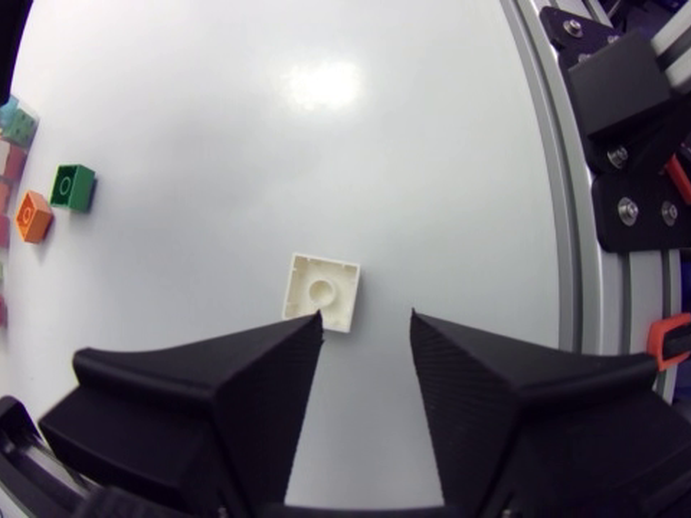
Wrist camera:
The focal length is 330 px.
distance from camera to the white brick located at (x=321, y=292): 16 centimeters.
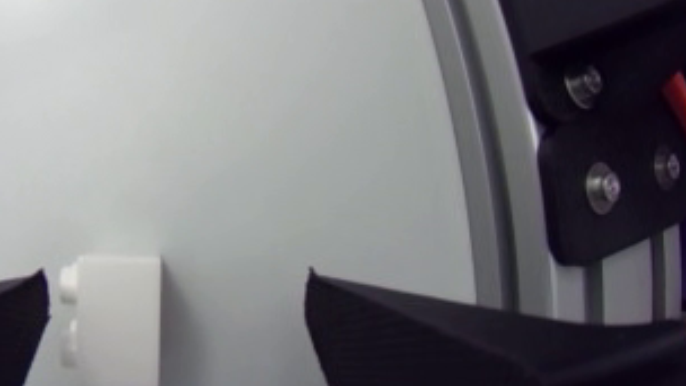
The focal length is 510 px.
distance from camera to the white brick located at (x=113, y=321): 10 centimeters.
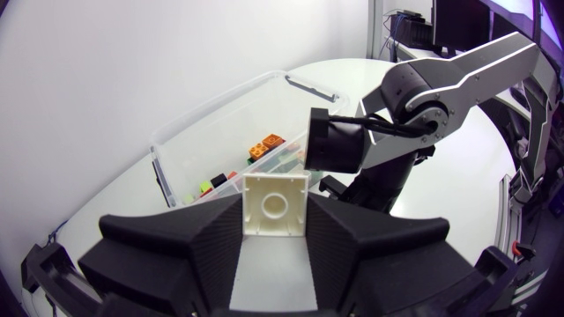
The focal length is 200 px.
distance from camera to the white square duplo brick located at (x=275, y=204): 10 centimeters.
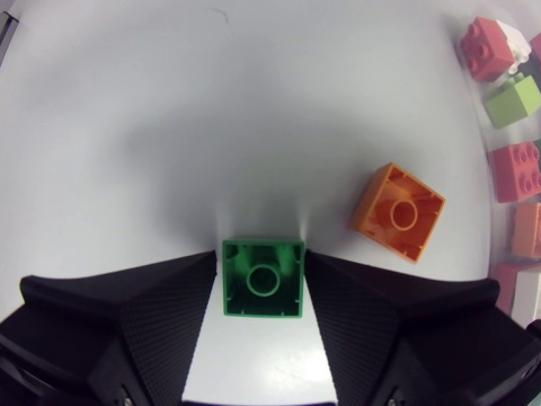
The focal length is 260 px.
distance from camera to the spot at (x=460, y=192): 11 centimeters.
